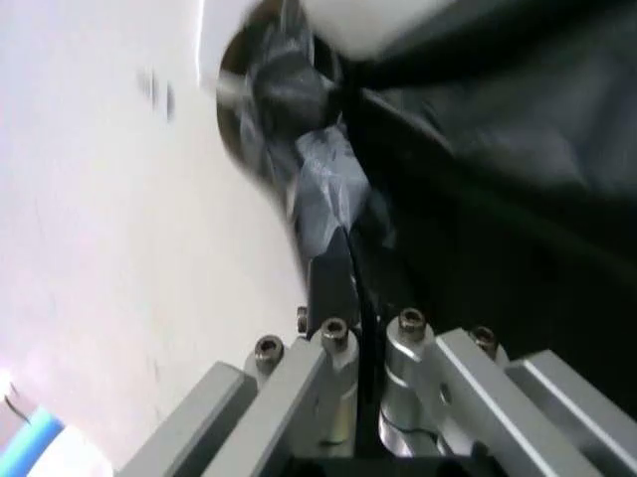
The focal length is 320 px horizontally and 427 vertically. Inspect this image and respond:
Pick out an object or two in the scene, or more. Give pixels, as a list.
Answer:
- garbage bag (497, 149)

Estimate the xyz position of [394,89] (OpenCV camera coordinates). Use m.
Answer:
(0.038, -0.053, 0.151)

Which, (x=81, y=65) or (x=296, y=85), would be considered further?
(x=81, y=65)

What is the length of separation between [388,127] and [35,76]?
0.29m

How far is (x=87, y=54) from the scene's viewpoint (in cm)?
23.3

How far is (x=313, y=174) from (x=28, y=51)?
0.27 m

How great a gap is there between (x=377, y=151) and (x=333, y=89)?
0.108 ft

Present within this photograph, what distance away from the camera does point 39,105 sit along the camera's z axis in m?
0.28

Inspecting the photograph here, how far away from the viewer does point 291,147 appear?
0.482 feet

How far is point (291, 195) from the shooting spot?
0.14m

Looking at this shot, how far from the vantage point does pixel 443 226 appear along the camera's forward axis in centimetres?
16.1

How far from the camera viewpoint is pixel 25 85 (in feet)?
0.90

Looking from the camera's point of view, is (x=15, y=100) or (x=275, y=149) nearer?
(x=275, y=149)

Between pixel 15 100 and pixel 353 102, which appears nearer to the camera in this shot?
pixel 353 102

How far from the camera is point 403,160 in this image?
16.0cm

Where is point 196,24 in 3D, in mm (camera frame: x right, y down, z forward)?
(-69, -96, 190)

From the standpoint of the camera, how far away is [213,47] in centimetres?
19.2

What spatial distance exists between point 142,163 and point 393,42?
20.8cm
